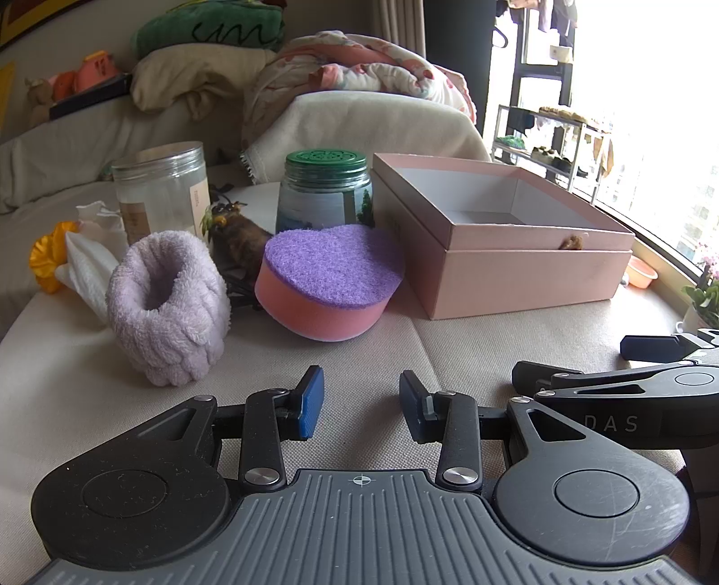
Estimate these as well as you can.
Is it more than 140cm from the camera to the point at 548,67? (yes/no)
Yes.
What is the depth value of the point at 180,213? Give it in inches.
It's 8.3in away.
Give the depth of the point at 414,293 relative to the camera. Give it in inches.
Close to 9.7in.
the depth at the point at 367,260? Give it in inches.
It's 8.1in away.
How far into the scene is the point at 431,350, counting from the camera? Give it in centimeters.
19.8cm, roughly.
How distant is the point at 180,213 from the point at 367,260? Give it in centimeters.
Looks like 13.8cm.
